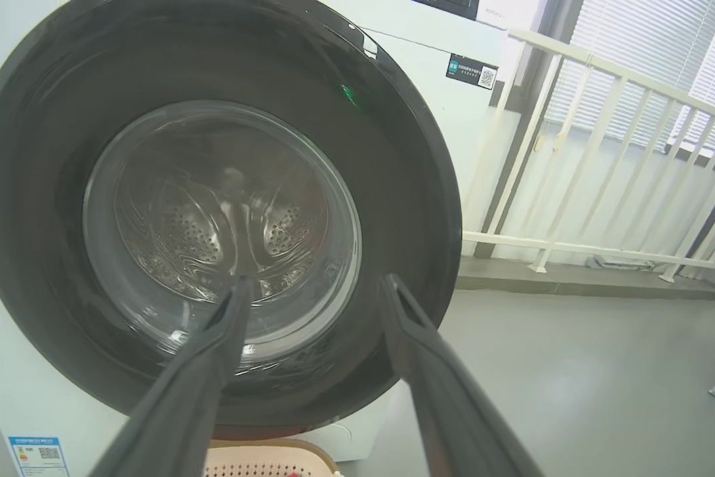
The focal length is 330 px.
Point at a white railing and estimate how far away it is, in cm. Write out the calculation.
Location: (657, 207)
Opposite edges: (589, 254), (639, 74)
Span in pixels = √((639 − 589)² + (254 − 74)²) = 187 px
True span ≈ 89.5 cm
Distance from the camera = focal length × true span / span in pixels = 330 × 89.5 / 187 = 157.9 cm
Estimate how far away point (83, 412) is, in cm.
42.7
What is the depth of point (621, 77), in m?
1.295
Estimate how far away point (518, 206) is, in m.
1.563
